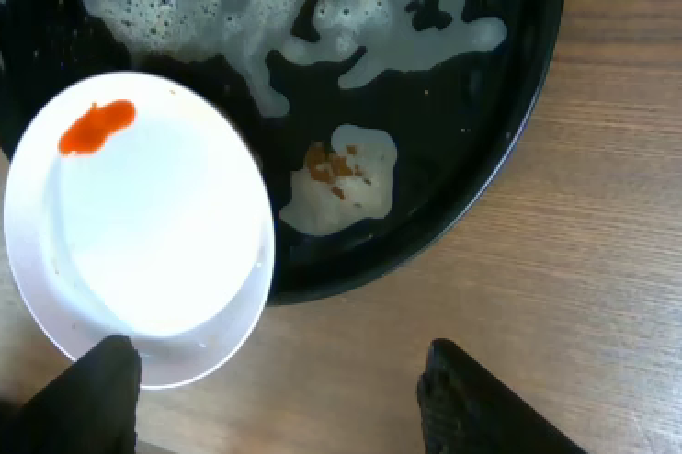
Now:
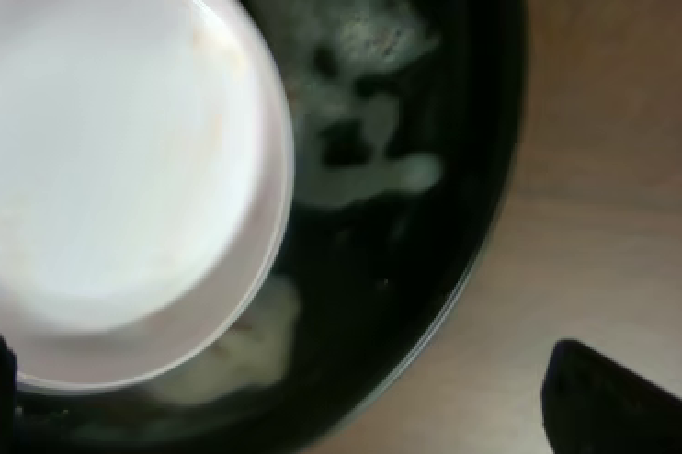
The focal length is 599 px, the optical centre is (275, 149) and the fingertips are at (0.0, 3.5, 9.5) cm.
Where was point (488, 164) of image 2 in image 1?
[541, 20]
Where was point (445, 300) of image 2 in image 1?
[511, 137]
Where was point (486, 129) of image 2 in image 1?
out of view
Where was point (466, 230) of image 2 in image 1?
[524, 79]
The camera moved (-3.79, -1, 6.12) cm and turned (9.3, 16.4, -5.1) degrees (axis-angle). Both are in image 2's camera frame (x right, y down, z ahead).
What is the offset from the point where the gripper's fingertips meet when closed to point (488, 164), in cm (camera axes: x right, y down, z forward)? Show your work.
Match in image 1: (541, 20)
Lens distortion: small
Corrected for the turn = (541, 20) rotated by (-9.3, -16.4, 5.1) degrees = (356, 140)
Parallax in x = 356 − 488 = -132 px
Pixels from centre = 356 − 275 = 81 px
Depth = (focal length × move right − pixels from centre × move ahead) ÷ parallax = (599 × (-3.79) − 81 × 6.12) ÷ (-132) = (-2270.21 − 495.72) ÷ (-132) = -2765.93 ÷ (-132) = 21.0 cm
Right of the camera = (x − centre x) × depth ÷ focal length = (488 − 275) × 21.0 ÷ 599 = 7.5 cm
Down from the camera = (y − centre y) × depth ÷ focal length = (164 − 149) × 21.0 ÷ 599 = 0.5 cm
From the fingertips = (right, down, depth) − fingertips = (7.5, 0.5, 21.0) − (0.0, 3.5, 9.5) = (7.5, -3.0, 11.5) cm
Is that point where the fingertips would close? no
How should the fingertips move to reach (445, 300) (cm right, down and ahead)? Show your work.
Match in image 1: (511, 137)
Lens distortion: small
Corrected for the turn = (511, 137) rotated by (-9.3, -16.4, 5.1) degrees = (326, 245)
Parallax in x = 326 − 445 = -119 px
Pixels from centre = 326 − 275 = 51 px
Depth = (focal length × move right − pixels from centre × move ahead) ÷ parallax = (599 × (-3.79) − 51 × 6.12) ÷ (-119) = (-2270.21 − 312.12) ÷ (-119) = -2582.33 ÷ (-119) = 21.7 cm
Right of the camera = (x − centre x) × depth ÷ focal length = (445 − 275) × 21.7 ÷ 599 = 6.2 cm
Down from the camera = (y − centre y) × depth ÷ focal length = (300 − 149) × 21.7 ÷ 599 = 5.5 cm
From the fingertips = (right, down, depth) − fingertips = (6.2, 5.5, 21.7) − (0.0, 3.5, 9.5) = (6.2, 2.0, 12.2) cm
Is that point where the fingertips would close? no
